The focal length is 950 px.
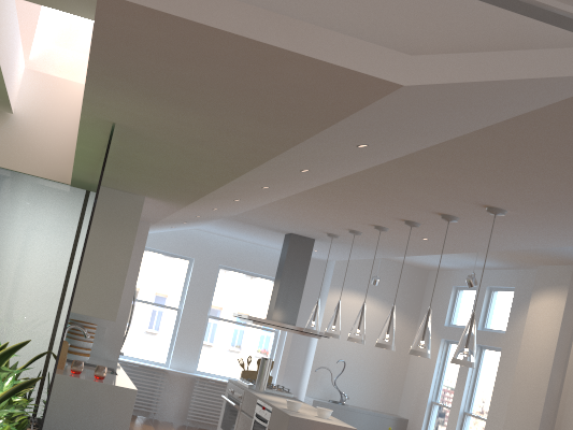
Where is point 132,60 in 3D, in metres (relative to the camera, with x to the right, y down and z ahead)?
(-0.51, -0.51, 3.22)

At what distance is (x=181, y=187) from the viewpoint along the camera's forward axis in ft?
20.6

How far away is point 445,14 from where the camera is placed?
294 cm

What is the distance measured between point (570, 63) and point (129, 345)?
1016 cm

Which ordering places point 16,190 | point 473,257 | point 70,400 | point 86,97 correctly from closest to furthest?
point 86,97
point 70,400
point 16,190
point 473,257

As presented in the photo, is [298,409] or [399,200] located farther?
[298,409]

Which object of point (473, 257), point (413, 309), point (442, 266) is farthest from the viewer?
point (413, 309)

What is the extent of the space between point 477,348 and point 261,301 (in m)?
3.28

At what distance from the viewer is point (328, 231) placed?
921 cm

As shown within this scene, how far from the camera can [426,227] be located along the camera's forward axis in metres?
7.37

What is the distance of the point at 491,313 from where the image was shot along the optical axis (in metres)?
10.8

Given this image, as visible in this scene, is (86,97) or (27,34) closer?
(86,97)

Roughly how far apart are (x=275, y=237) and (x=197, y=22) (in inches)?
331

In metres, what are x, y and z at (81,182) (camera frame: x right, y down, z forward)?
(-1.57, -0.25, 7.40)

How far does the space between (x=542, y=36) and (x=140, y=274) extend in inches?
393

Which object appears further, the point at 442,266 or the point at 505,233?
the point at 442,266

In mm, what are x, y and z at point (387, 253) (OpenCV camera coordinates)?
(1055, 400, 9920)

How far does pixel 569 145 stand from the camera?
3990mm

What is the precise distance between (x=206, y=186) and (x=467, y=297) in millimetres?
6313

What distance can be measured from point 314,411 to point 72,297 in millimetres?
4794

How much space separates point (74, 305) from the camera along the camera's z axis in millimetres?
7204

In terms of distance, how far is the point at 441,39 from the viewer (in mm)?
2929

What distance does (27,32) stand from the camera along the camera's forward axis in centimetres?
787
